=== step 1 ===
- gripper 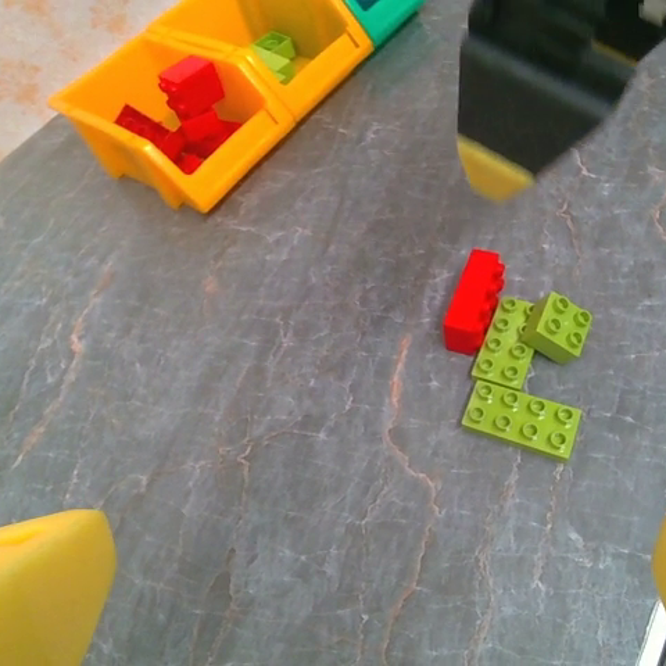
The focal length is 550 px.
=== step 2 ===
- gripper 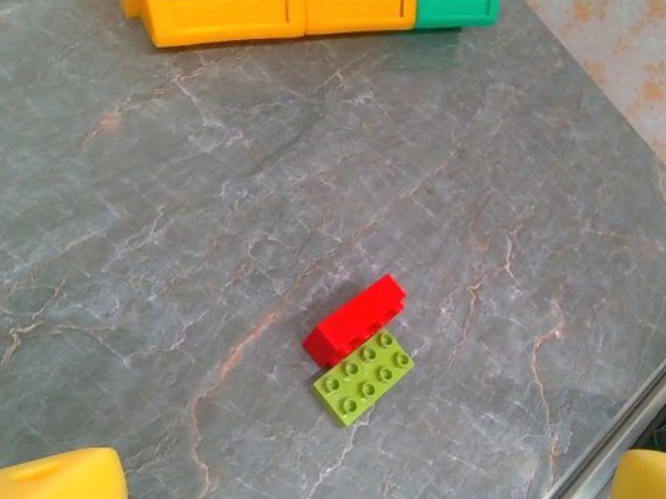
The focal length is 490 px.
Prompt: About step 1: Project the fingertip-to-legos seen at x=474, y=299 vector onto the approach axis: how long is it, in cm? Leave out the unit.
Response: 25.4

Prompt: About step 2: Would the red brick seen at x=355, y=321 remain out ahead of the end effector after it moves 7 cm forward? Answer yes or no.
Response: yes

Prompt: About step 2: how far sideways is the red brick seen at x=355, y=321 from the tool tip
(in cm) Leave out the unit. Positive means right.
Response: -0.7

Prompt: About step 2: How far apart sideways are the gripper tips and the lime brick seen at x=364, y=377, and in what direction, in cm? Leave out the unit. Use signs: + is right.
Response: -0.2

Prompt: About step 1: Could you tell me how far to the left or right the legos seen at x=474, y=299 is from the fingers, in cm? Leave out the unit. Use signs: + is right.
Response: +5.8

